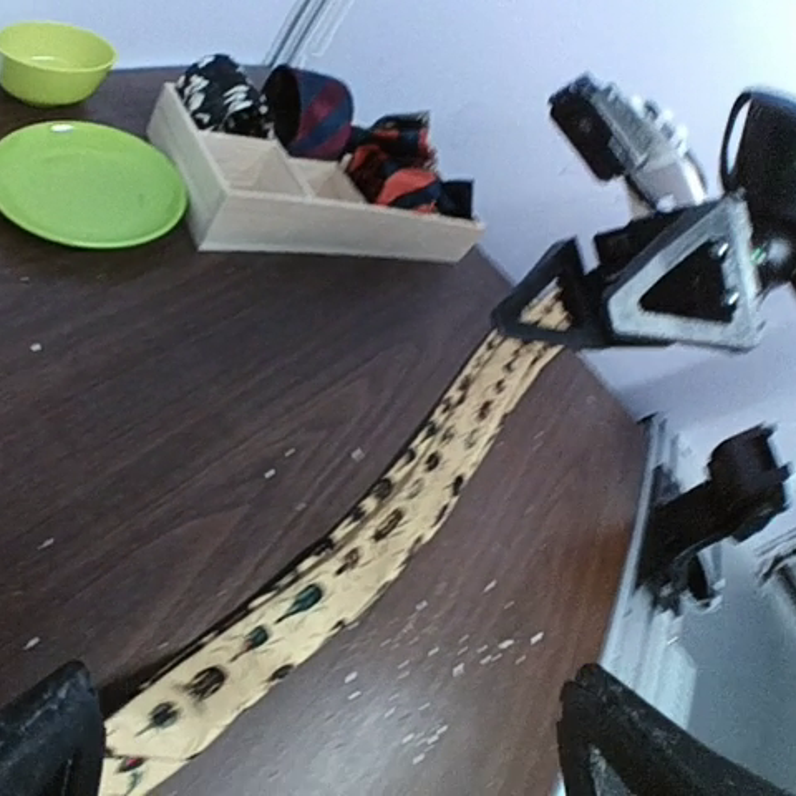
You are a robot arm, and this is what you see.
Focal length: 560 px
[request] If you cut the picture in two and binned the half with the part of the wooden tray at column 257, row 199, which half, right or left, did you bin?
A. right B. left
[reply] B
[request] Compared with the right side of the image, does the left side show less or more of the fabric at column 224, row 103?
A. less B. more
[reply] B
